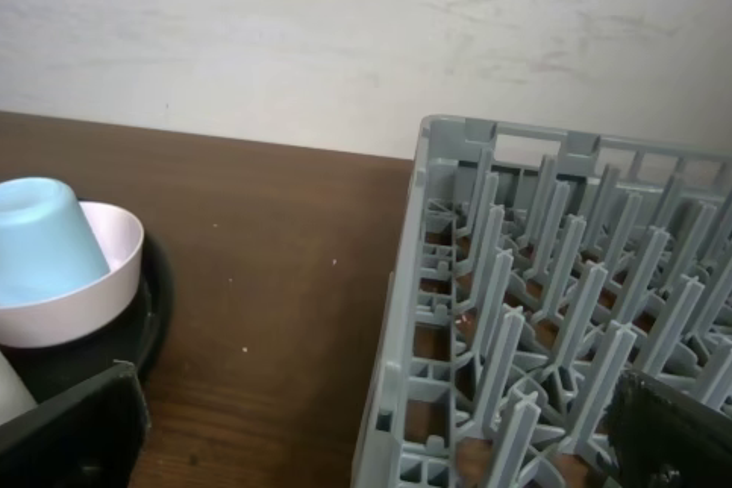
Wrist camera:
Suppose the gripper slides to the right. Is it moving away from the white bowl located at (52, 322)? Yes
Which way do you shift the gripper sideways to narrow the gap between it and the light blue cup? left
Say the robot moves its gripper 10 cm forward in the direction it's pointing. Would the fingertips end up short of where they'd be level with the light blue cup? Yes
